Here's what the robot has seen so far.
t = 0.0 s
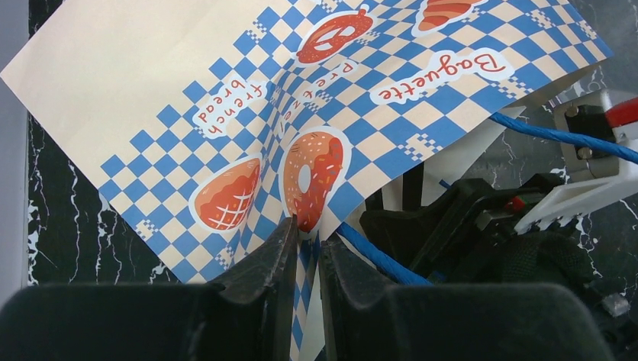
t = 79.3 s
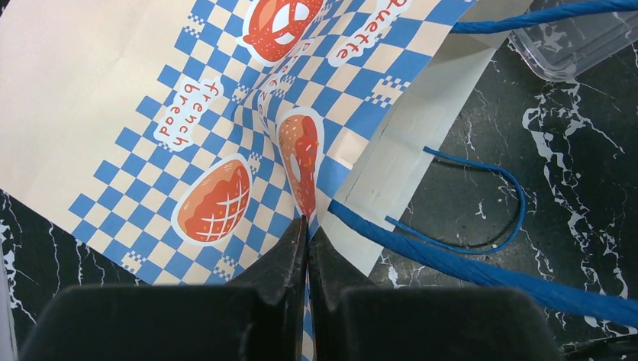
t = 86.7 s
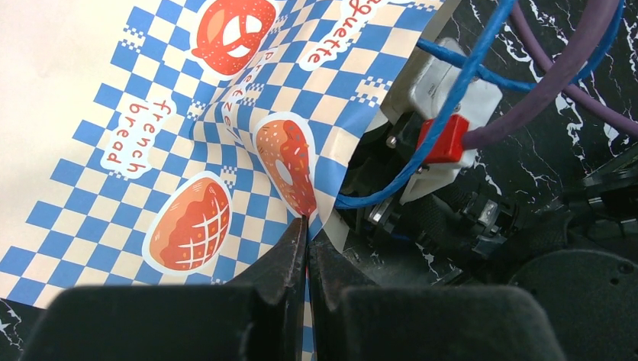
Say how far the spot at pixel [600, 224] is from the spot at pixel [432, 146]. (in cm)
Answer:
12.4 centimeters.
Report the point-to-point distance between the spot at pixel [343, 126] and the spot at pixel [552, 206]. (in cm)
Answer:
31.6 centimeters.
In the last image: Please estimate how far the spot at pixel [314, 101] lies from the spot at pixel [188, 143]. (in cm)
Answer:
13.1 centimeters.
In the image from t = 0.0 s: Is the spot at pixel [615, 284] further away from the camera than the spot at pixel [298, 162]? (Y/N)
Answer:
Y.
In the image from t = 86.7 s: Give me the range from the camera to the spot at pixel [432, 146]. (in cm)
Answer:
13.4 centimeters.
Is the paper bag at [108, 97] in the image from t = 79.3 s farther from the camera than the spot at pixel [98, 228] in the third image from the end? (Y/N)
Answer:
N.
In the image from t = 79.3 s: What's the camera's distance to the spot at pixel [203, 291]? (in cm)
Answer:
3.5 centimeters.
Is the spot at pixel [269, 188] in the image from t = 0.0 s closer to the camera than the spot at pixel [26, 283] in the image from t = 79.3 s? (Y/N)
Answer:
Y.
